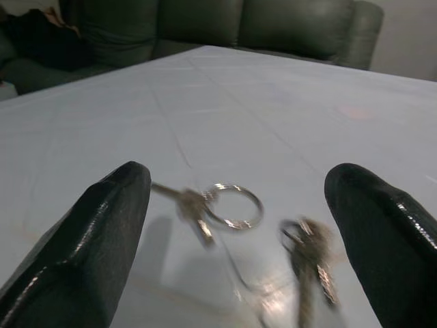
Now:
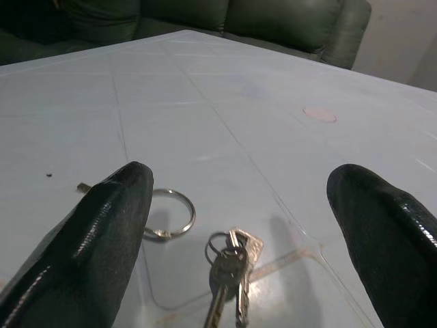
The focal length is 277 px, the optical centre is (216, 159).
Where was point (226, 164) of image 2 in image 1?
[279, 162]
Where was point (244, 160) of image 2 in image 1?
[294, 158]
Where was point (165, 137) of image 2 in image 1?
[216, 141]
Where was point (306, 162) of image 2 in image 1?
[355, 157]
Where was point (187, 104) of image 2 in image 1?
[227, 111]
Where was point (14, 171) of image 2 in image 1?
[90, 176]
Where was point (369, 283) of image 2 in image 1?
on the gripper
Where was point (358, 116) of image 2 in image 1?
[392, 113]
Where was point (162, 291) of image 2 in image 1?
[251, 277]
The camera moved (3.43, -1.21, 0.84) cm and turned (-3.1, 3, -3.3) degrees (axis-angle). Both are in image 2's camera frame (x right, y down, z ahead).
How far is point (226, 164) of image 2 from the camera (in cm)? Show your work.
In image 1: (279, 162)
Lens distortion: small
Without the rotation = (279, 162) rotated by (3.1, -3, 3.3) degrees = (264, 150)
Disparity in x = 264 - 226 = 38 px
Pixels from centre = 264 - 216 = 48 px
Depth = (focal length · move right - pixels from centre · move ahead) / disparity = (277 · 3.43 - 48 · 0.84) / 38 = (950.11 - 40.32) / 38 = 909.79 / 38 = 23.9 cm
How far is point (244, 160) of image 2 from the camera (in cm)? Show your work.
In image 1: (294, 158)
Lens distortion: small
Without the rotation = (294, 158) rotated by (3.1, -3, 3.3) degrees = (279, 147)
Disparity in x = 279 - 244 = 35 px
Pixels from centre = 279 - 216 = 63 px
Depth = (focal length · move right - pixels from centre · move ahead) / disparity = (277 · 3.43 - 63 · 0.84) / 35 = (950.11 - 52.92) / 35 = 897.19 / 35 = 25.6 cm
